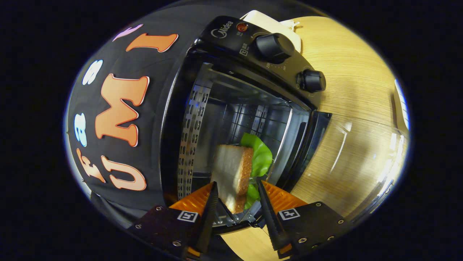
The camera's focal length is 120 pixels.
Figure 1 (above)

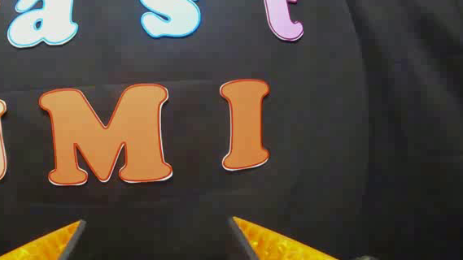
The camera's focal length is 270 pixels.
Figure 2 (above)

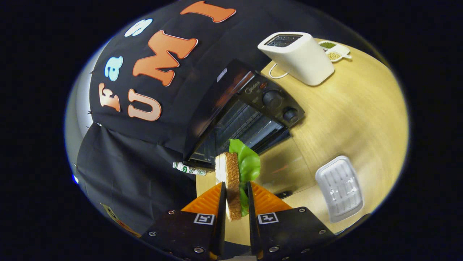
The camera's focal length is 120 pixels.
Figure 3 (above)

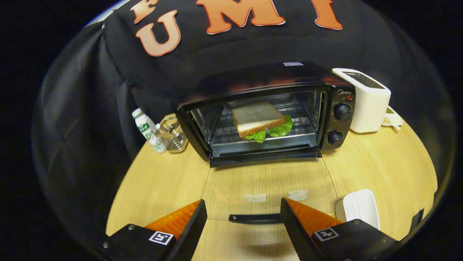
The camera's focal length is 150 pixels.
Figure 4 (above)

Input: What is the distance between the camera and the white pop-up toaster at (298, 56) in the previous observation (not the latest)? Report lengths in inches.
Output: 6.5 inches
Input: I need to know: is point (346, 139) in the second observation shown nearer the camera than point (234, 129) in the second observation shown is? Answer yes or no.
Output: no
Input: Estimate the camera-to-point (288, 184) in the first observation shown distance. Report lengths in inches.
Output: 5.9 inches
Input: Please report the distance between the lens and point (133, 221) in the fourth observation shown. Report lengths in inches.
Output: 9.7 inches
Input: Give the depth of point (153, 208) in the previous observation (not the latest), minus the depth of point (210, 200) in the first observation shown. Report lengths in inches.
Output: 19.4 inches
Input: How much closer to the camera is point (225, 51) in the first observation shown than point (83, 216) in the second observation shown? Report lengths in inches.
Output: 21.5 inches
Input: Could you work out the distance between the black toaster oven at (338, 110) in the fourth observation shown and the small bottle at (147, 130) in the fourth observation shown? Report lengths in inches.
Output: 19.2 inches
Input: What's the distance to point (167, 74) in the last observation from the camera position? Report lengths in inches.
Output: 26.7 inches
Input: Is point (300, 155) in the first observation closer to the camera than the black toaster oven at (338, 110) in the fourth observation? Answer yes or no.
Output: yes
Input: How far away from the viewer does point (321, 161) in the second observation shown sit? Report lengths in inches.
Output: 34.9 inches
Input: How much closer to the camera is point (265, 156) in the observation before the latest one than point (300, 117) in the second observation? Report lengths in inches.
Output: 20.4 inches
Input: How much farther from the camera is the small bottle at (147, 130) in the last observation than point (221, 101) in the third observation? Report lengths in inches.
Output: 7.5 inches
